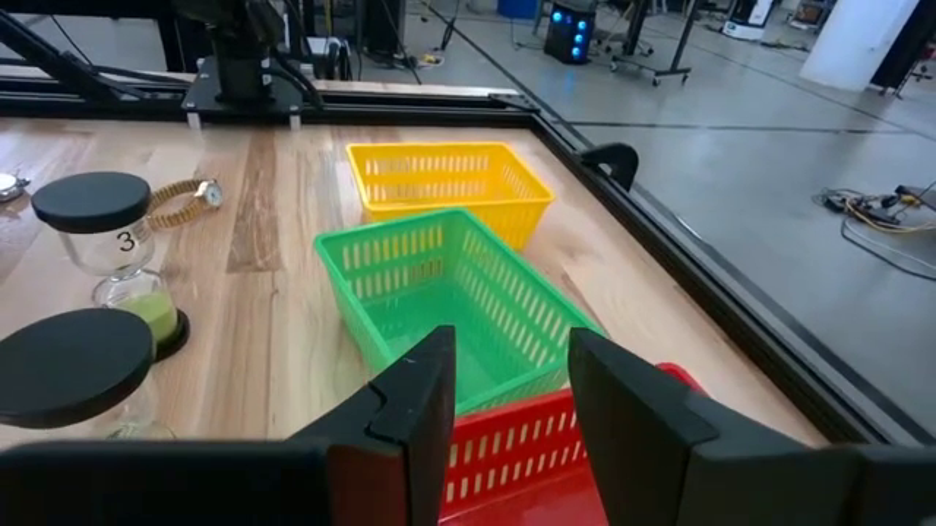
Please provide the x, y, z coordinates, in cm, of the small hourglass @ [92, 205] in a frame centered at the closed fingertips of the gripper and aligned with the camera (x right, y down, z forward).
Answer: [-18.6, -4.7, 11.2]
